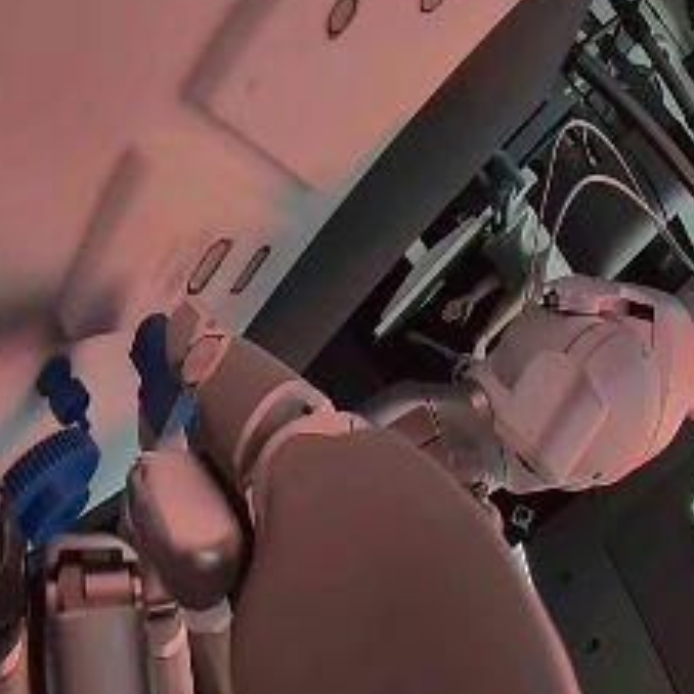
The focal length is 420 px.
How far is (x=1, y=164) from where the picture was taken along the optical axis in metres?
0.061

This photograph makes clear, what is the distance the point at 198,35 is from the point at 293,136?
0.178ft

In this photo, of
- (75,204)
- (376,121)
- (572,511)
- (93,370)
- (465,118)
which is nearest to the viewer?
(75,204)

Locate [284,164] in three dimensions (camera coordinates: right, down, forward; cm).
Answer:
(-2.0, -5.3, 14.6)

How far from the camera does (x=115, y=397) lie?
6.78 inches

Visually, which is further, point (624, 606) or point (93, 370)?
point (624, 606)

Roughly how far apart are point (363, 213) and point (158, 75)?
23.0 cm

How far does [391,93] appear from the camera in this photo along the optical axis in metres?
0.178

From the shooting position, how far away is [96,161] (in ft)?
0.279

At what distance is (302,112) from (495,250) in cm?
160.8

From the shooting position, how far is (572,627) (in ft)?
6.227

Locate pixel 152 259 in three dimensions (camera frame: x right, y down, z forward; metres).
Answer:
(-0.058, -0.024, 0.119)

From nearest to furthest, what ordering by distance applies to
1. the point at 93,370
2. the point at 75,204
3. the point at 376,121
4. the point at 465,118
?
the point at 75,204 → the point at 93,370 → the point at 376,121 → the point at 465,118

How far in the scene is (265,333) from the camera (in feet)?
1.059

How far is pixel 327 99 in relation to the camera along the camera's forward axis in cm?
14.1

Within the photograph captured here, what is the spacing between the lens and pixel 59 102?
0.067m

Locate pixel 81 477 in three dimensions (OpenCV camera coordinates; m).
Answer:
(-0.118, 0.042, 0.155)

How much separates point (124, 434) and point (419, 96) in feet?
0.711

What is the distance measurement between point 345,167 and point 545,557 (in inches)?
121.15

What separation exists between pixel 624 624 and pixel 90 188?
2.371 m

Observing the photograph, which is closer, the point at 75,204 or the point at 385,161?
the point at 75,204

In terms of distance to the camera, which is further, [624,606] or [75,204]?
[624,606]

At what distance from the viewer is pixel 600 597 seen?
1.920 metres
